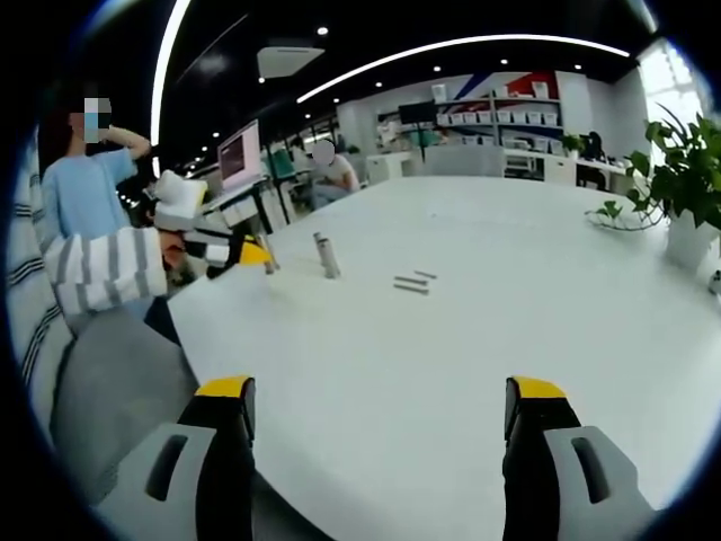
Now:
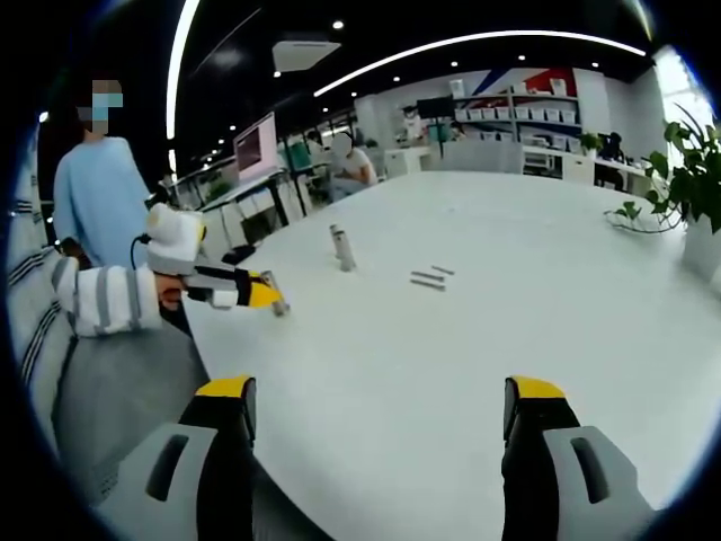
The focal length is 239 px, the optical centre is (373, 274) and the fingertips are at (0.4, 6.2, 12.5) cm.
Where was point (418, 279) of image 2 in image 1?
[401, 284]
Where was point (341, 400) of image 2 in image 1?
[332, 402]
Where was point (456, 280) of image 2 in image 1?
[440, 283]
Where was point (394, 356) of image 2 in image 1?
[382, 359]
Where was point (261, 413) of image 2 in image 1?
[260, 414]
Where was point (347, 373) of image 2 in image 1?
[337, 376]
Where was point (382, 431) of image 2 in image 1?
[374, 431]
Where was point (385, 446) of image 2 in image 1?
[378, 446]
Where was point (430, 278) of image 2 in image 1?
[414, 283]
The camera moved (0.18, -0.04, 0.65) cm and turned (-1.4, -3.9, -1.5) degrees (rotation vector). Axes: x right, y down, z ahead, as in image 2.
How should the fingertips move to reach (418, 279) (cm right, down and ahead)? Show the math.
In image 1: (401, 284)
Lens distortion: small
Without the rotation = (401, 284) rotated by (1.4, 3.9, 1.5) degrees = (417, 279)
Disparity in x = 417 − 418 = -1 px, too small to triangulate
Depth ≈ 32.8 cm
Right of the camera = (x − centre x) × depth ÷ focal length = (418 − 373) × 32.8 ÷ 239 = 6.2 cm
Down from the camera = (y − centre y) × depth ÷ focal length = (279 − 274) × 32.8 ÷ 239 = 0.7 cm
From the fingertips = (right, down, depth) − fingertips = (6.2, 0.7, 32.8) − (0.4, 6.2, 12.5) = (5.8, -5.5, 20.3) cm
Between the fingers? no
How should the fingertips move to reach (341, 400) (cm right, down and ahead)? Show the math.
In image 1: (332, 402)
Lens distortion: too large to triangulate
Depth ≈ 18.9 cm
Right of the camera ≈ -2.8 cm
Down from the camera ≈ 11.1 cm
From the fingertips = (right, down, depth) − fingertips = (-2.8, 11.1, 18.9) − (0.4, 6.2, 12.5) = (-3.2, 4.9, 6.4) cm
Between the fingers? no
